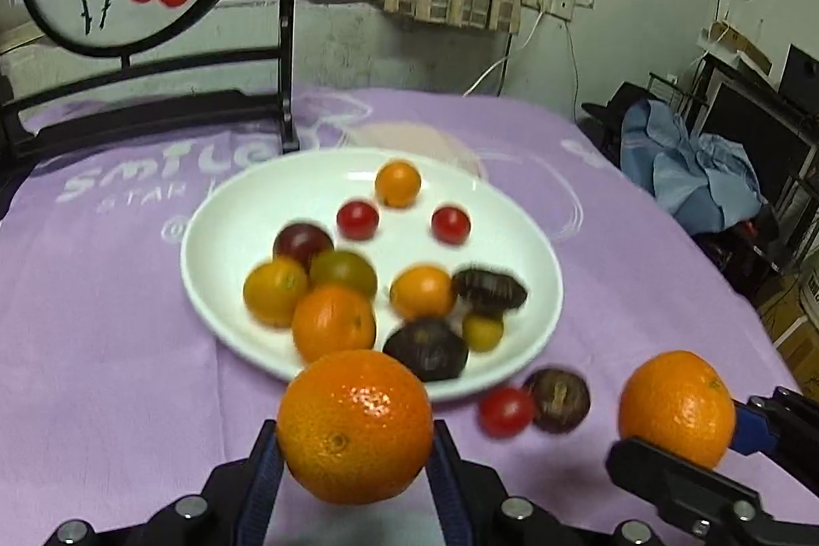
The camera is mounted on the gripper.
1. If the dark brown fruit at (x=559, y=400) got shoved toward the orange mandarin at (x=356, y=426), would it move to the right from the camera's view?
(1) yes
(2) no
2
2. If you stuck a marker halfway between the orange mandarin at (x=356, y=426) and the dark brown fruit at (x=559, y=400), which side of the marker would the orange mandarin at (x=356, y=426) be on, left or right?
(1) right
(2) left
2
